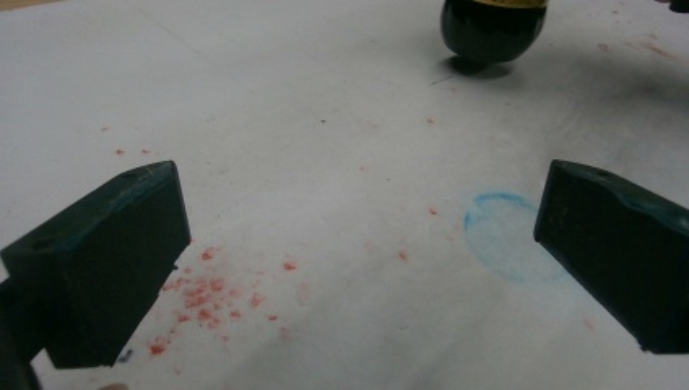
* **the surface at <148, 293> distance from lens:** 7.0 cm
* **distance from the surface at <140, 212> to the surface at <51, 244>:** 1.7 cm
* **the surface at <151, 228> z-depth:** 7.1 cm
